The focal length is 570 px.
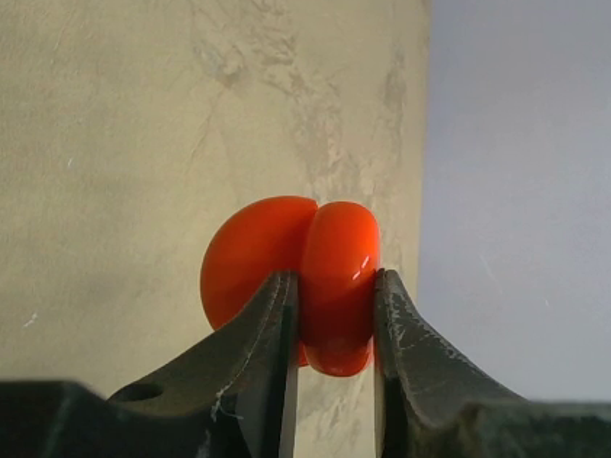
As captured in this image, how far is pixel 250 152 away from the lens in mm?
341

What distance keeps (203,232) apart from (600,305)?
22.48 inches

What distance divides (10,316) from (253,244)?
0.338 ft

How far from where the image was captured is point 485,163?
2.398ft

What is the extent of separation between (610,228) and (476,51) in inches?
11.42

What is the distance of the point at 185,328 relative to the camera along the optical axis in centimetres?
29.8

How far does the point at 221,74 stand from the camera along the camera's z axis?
12.11 inches

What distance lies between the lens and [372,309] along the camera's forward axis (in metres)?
0.121

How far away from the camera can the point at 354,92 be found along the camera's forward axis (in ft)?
1.612

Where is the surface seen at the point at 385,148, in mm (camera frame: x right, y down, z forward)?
(84, -85, 584)

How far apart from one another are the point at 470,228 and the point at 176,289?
0.537 meters

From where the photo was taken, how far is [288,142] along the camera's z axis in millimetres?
384

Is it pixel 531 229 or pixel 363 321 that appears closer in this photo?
pixel 363 321

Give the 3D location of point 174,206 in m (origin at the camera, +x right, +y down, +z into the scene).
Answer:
(-0.063, -0.011, 0.282)

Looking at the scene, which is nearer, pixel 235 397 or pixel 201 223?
pixel 235 397

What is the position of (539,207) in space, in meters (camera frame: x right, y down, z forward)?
(0.303, -0.027, 0.704)

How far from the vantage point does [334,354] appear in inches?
4.43

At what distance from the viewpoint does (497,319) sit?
733mm

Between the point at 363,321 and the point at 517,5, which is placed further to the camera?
the point at 517,5

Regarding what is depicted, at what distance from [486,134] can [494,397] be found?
71.0cm

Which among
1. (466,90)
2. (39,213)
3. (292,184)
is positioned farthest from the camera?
(466,90)

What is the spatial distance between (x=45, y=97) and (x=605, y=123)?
66.2 centimetres

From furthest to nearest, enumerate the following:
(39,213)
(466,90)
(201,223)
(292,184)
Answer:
(466,90)
(292,184)
(201,223)
(39,213)
